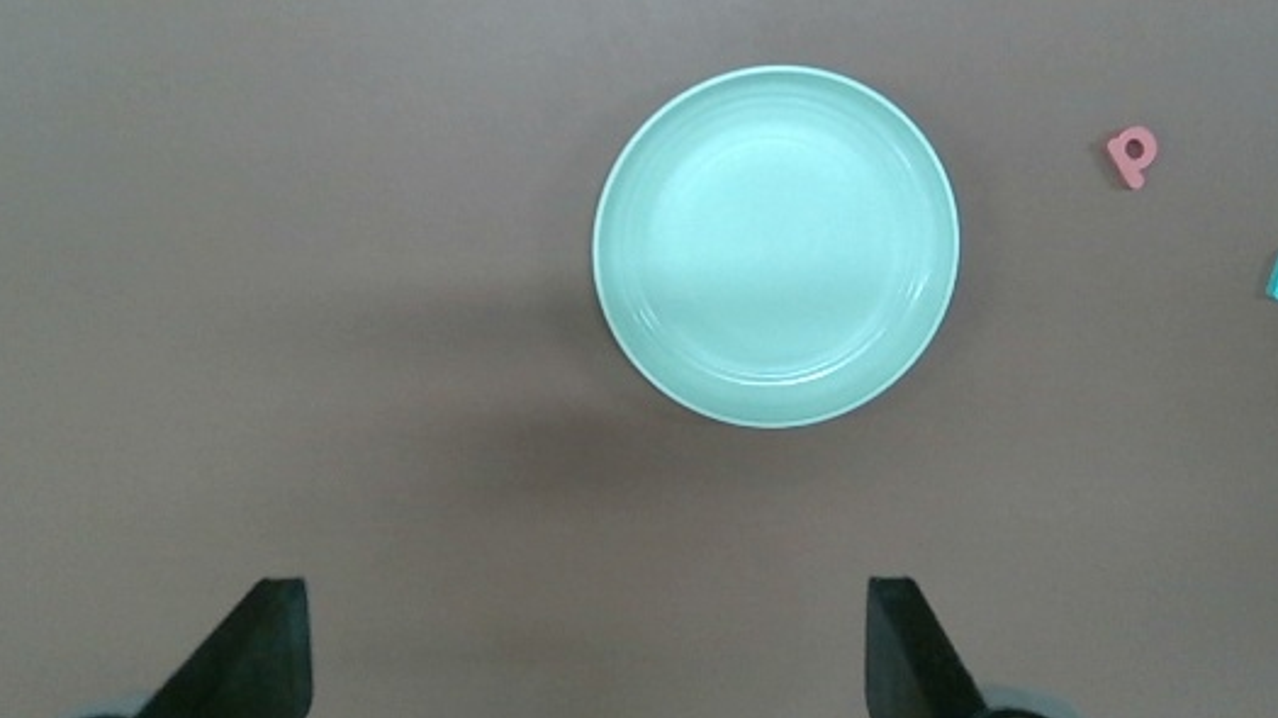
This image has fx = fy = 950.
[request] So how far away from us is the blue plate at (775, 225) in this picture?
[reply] around 52.4 cm
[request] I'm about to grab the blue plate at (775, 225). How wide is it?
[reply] around 19.6 cm
